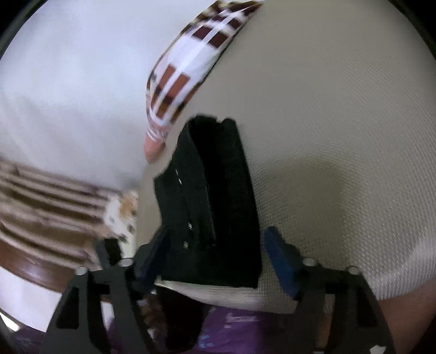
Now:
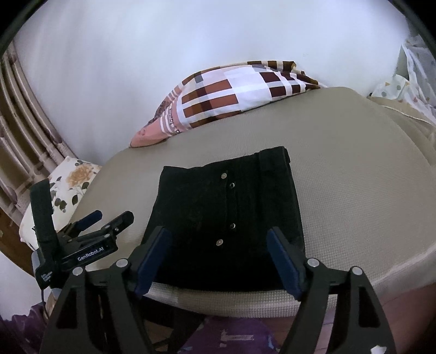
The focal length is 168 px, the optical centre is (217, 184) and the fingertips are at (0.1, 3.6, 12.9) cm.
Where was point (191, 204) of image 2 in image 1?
[179, 205]
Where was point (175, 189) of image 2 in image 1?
[165, 194]
